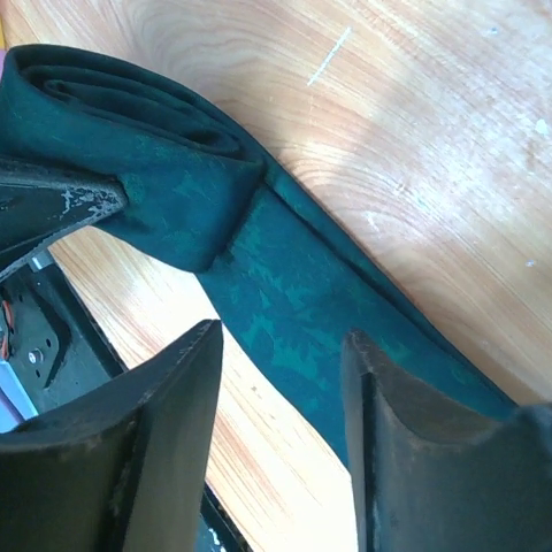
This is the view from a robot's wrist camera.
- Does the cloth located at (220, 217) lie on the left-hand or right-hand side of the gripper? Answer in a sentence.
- Pretty sure it's left.
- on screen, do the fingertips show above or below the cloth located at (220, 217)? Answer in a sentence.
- In the image, the fingertips are below the cloth located at (220, 217).
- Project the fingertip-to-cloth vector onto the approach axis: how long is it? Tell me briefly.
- Approx. 53 mm.
